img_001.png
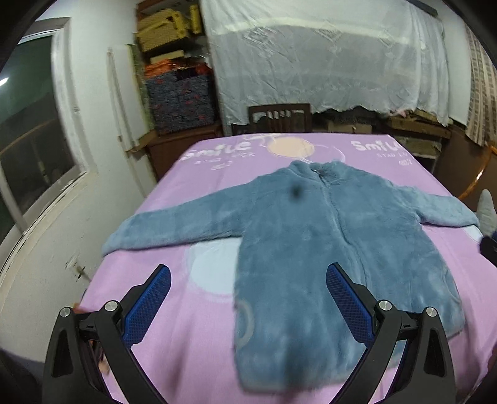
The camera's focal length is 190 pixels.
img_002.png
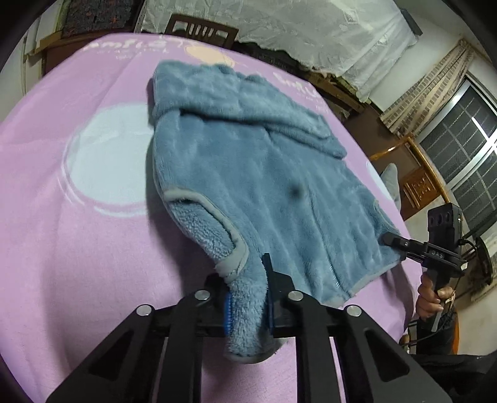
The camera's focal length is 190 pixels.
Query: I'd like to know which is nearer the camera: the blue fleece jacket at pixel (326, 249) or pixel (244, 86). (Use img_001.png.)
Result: the blue fleece jacket at pixel (326, 249)
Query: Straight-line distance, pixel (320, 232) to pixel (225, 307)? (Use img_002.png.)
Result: roughly 5.6 inches
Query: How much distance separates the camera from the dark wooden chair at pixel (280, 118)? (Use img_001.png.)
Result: roughly 40.9 inches
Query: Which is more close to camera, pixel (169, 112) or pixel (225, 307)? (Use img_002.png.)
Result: pixel (225, 307)
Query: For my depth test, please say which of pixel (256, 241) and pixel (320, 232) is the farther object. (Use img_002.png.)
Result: pixel (320, 232)
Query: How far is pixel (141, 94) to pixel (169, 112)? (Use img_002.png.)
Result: roughly 3.4 inches
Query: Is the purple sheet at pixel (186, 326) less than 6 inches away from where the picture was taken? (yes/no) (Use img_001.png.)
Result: no
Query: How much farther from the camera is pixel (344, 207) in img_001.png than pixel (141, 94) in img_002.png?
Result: 5.2 inches
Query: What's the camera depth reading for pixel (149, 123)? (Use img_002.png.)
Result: roughly 6.8 inches
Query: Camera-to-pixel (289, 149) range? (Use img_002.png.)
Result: roughly 9.9 inches
